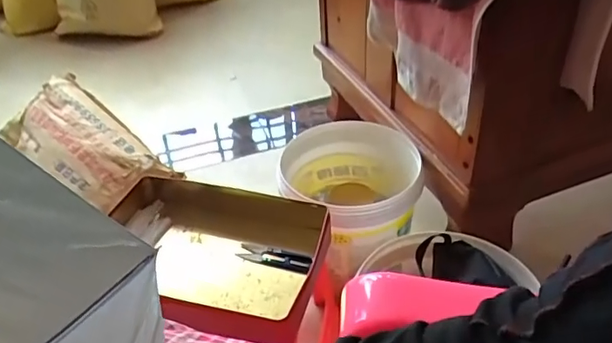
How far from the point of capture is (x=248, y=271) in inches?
27.52

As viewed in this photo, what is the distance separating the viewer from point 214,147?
2541mm

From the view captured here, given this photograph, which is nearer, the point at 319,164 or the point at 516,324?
the point at 516,324

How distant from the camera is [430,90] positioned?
78.9 cm

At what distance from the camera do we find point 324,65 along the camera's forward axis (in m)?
1.283

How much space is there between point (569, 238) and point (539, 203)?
0.139 metres

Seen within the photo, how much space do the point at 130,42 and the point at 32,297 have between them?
4.657 ft

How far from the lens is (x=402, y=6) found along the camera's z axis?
0.756 meters

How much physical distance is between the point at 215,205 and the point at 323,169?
1.151ft

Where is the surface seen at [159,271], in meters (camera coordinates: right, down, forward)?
(-0.193, 0.132, 0.694)

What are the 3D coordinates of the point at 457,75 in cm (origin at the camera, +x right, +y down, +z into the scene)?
(21.6, -13.7, 74.9)

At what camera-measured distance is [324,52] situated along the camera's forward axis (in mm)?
1298

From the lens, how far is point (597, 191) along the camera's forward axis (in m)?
1.016

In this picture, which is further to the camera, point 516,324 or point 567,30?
point 567,30

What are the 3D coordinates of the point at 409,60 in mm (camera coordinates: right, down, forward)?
(166, -179, 845)

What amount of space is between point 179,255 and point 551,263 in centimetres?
74.3

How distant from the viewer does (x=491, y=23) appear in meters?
0.673

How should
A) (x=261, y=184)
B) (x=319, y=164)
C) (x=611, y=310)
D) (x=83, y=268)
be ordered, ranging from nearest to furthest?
(x=611, y=310), (x=83, y=268), (x=319, y=164), (x=261, y=184)

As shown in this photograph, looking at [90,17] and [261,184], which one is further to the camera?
[90,17]

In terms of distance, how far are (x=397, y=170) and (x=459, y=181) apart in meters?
0.181

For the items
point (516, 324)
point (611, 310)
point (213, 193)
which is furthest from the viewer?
point (213, 193)

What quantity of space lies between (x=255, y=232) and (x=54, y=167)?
56.4 centimetres

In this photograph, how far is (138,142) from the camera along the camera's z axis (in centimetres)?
120.0
